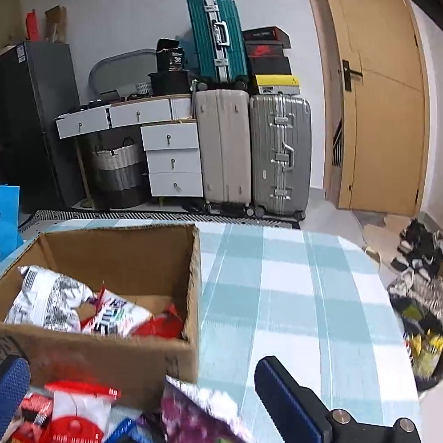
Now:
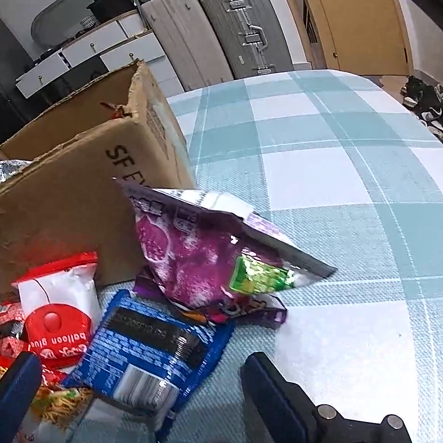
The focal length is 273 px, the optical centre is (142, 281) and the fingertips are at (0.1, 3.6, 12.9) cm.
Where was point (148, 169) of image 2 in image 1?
[183, 371]
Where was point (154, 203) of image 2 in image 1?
[180, 393]
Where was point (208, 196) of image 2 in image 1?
[213, 397]
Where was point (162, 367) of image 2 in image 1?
out of view
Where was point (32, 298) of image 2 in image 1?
[64, 408]
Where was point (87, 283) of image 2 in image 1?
[107, 408]
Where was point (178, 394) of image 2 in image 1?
out of view
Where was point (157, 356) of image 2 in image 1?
out of view
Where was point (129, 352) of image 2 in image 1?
out of view
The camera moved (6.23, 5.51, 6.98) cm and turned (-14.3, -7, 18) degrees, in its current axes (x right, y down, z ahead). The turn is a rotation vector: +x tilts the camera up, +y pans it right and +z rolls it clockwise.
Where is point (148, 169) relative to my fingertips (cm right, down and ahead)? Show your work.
In image 1: (183, 371)
Lens distortion: too large to triangulate
Depth ≈ 12.6 cm
Right of the camera ≈ 0.3 cm
Down from the camera ≈ -5.5 cm
Offset = (right, down, depth) − fingertips = (0.3, -5.5, 12.6) − (0.1, 3.6, 12.9) = (0.2, -9.1, -0.3) cm
Would closing now pinch that exact spot? no
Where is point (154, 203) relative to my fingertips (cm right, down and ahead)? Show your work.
In image 1: (180, 393)
Lens distortion: too large to triangulate
Depth ≈ 12.5 cm
Right of the camera = (x − centre x) × depth / focal length = (154 − 142) × 12.5 / 273 = 0.5 cm
Down from the camera = (y − centre y) × depth / focal length = (203 − 281) × 12.5 / 273 = -3.6 cm
Offset = (right, down, depth) − fingertips = (0.5, -3.6, 12.5) − (0.1, 3.6, 12.9) = (0.4, -7.2, -0.4) cm
Would closing now pinch that exact spot? no
